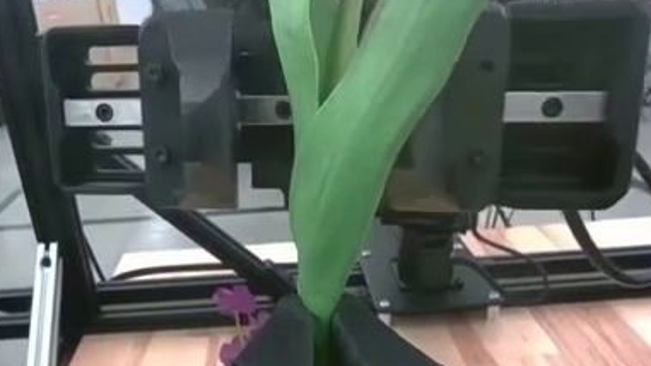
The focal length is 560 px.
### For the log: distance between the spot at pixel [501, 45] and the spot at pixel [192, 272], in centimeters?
51.7 centimeters

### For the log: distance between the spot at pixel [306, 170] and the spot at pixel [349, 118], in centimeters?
1.2 centimeters

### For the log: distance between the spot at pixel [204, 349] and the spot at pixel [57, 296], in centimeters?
14.7 centimeters

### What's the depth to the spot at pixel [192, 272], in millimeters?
614 millimeters

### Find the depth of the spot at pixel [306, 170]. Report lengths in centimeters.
9.8 centimeters

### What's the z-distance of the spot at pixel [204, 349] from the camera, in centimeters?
51.0 centimeters

